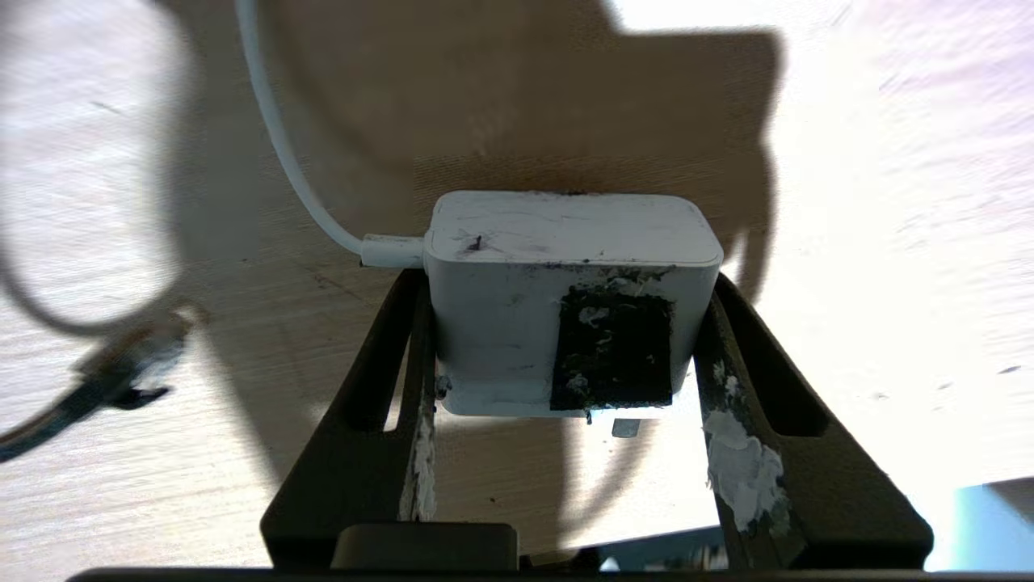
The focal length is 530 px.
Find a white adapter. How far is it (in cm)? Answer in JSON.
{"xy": [572, 276], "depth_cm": 9.8}
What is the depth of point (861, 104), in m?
0.13
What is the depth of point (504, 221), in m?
0.11
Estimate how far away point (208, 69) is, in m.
0.11
